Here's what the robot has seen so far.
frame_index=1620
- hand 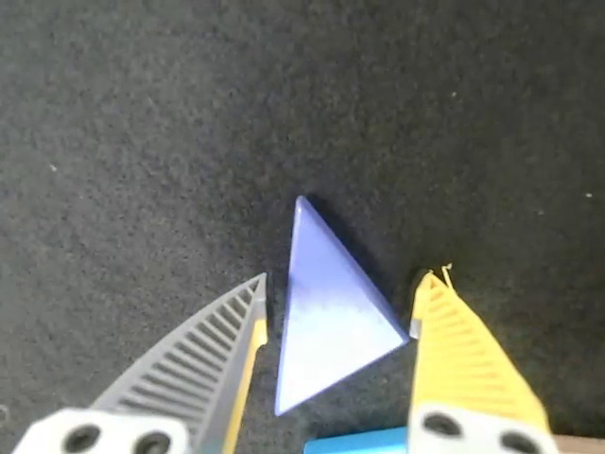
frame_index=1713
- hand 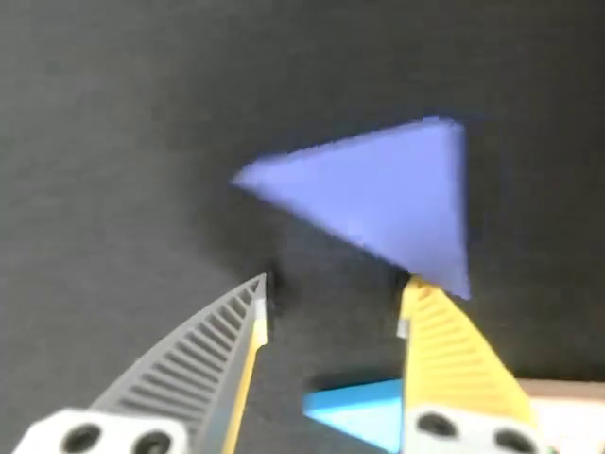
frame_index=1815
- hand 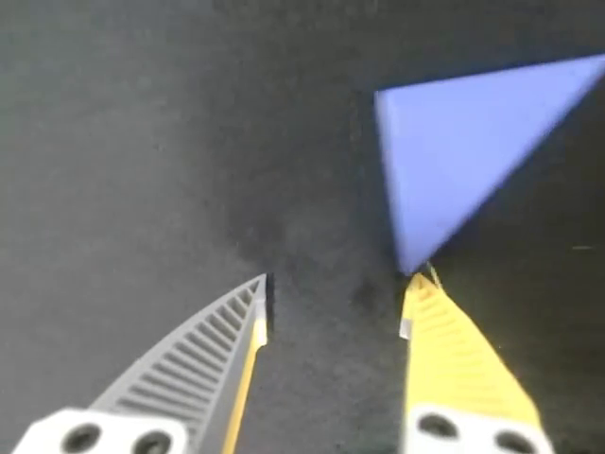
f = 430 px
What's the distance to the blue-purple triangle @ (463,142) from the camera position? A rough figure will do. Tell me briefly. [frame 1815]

The blue-purple triangle @ (463,142) is at a depth of 10 centimeters.

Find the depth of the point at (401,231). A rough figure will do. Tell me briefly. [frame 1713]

The point at (401,231) has a depth from the camera of 10 centimeters.

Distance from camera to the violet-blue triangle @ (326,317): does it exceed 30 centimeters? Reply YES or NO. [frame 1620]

NO

